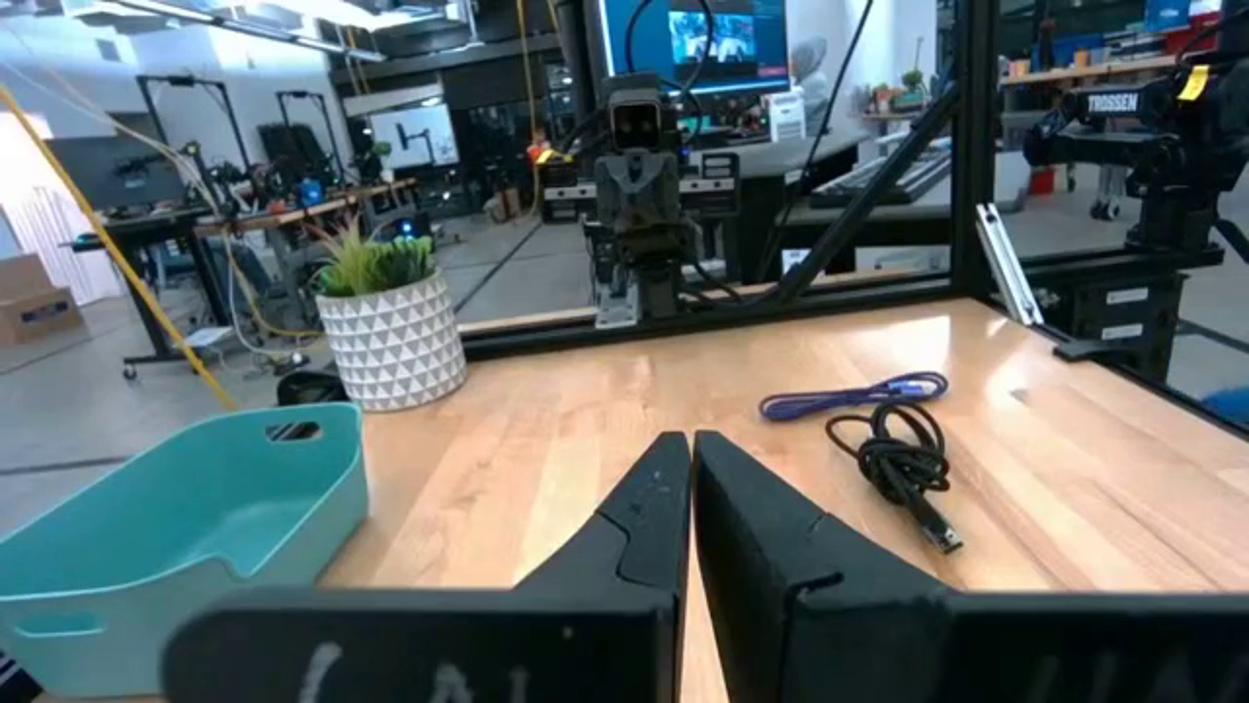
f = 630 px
> Looking at the potted plant seen at (383, 299), how wide is it? (in centimeters) No need to be exact. Don't use digits.
Twelve centimetres.
> What depth does the camera see the potted plant seen at (383, 299) at? (in centimeters) No need to be exact. Don't use digits.
Sixty-one centimetres.
> Say the depth of the teal bin. (in centimeters) No need to be exact. Don't use digits.
Forty-seven centimetres.
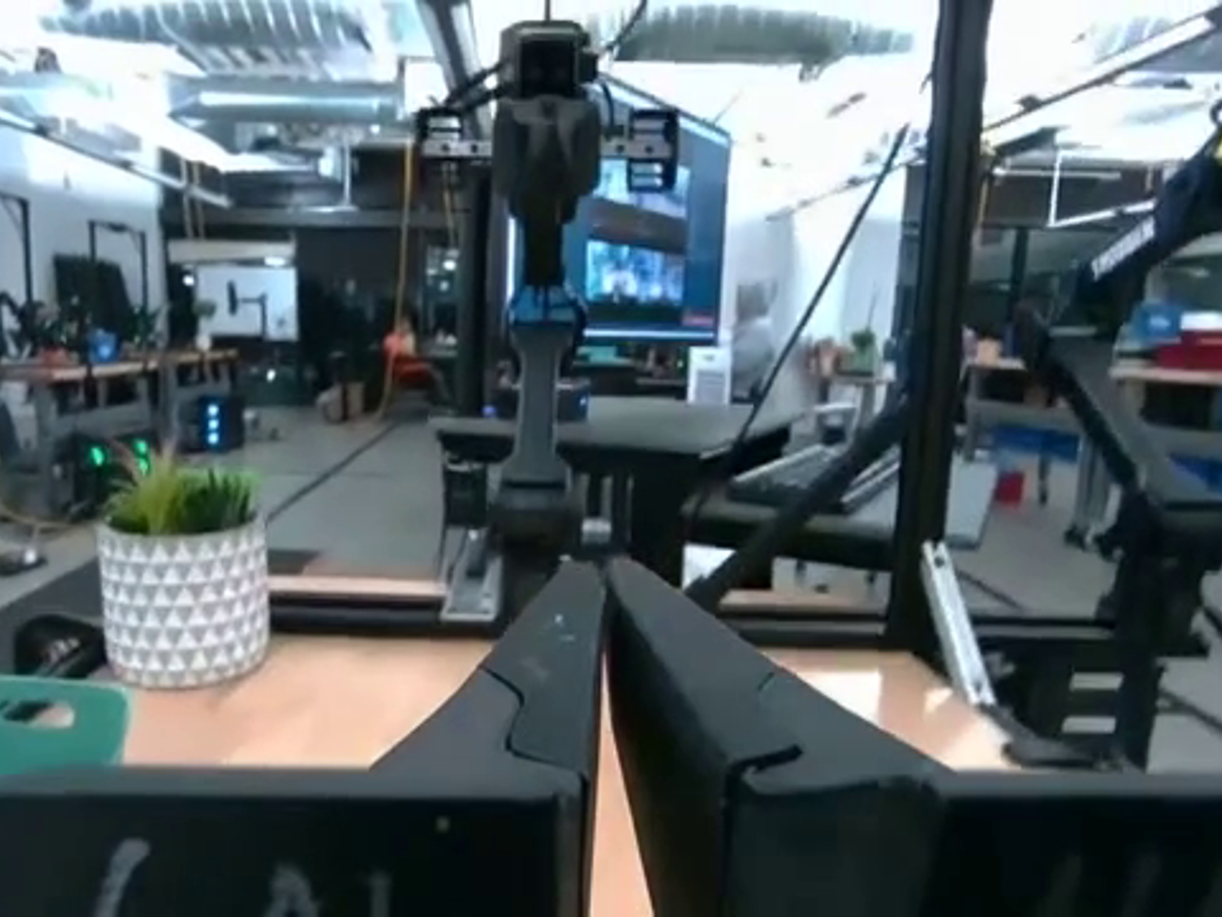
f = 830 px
> What depth does the camera see the potted plant seen at (182, 531) at? (in centimeters) No need to be exact. Don't use digits.
Sixty-five centimetres.
